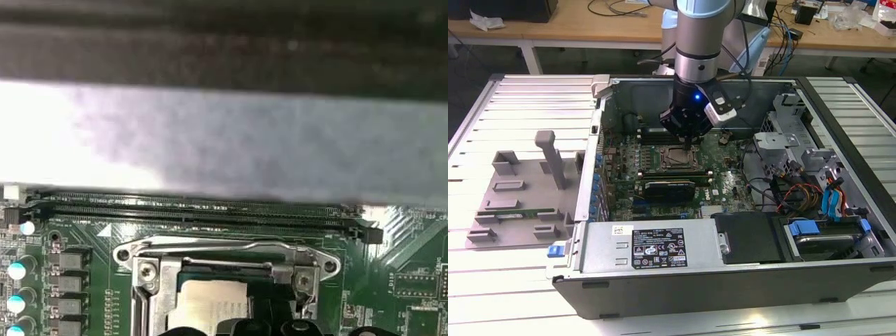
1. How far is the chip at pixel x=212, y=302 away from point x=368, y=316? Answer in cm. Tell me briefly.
I get 7.4 centimetres.
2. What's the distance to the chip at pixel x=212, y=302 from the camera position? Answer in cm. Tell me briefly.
I'd estimate 17.5 centimetres.
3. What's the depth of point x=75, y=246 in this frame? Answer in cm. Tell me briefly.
About 18.4 centimetres from the camera.
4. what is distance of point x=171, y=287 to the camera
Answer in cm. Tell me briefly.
I'd estimate 17.6 centimetres.
